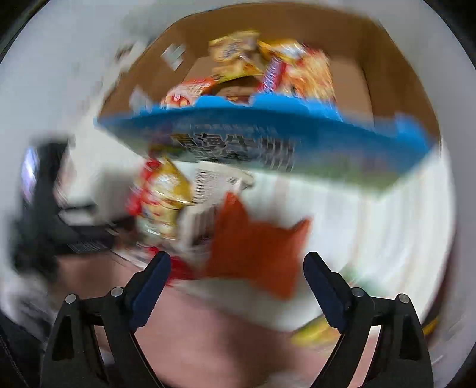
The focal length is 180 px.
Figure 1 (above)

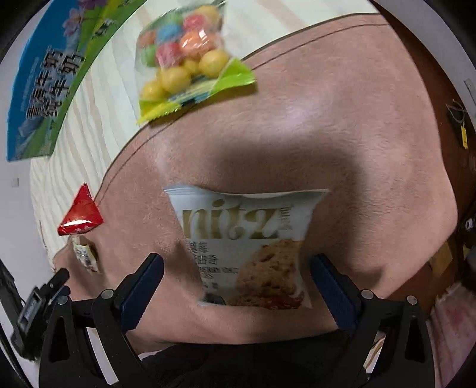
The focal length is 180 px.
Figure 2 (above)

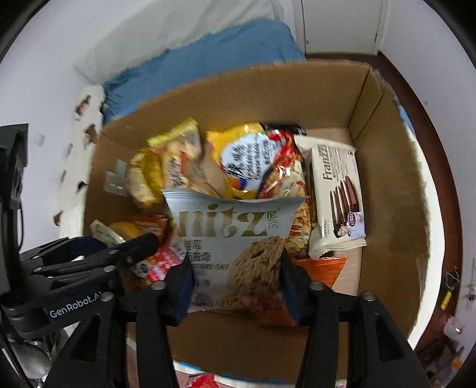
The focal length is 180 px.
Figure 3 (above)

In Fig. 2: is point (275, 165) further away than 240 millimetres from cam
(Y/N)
N.
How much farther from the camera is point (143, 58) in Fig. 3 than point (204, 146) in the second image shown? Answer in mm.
1007 millimetres.
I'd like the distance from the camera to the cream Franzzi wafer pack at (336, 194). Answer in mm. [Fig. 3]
186 millimetres.
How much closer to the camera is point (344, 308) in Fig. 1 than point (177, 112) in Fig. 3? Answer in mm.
163 millimetres.
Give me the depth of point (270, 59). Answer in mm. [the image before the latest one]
98 millimetres.
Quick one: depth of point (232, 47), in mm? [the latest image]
1020 millimetres.
